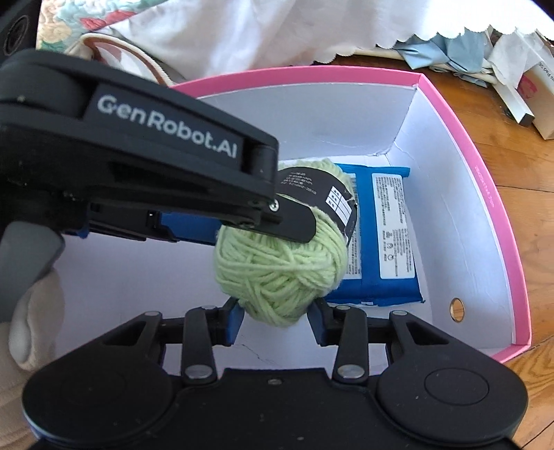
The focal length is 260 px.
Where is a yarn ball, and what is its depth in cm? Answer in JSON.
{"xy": [276, 277], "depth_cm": 10.6}
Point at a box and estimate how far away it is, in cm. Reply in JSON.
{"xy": [366, 116], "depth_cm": 19.6}
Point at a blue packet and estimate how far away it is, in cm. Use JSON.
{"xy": [381, 277], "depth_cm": 17.7}
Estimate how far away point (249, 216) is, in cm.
8.4
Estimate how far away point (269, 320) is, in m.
0.109
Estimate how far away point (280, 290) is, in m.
0.106
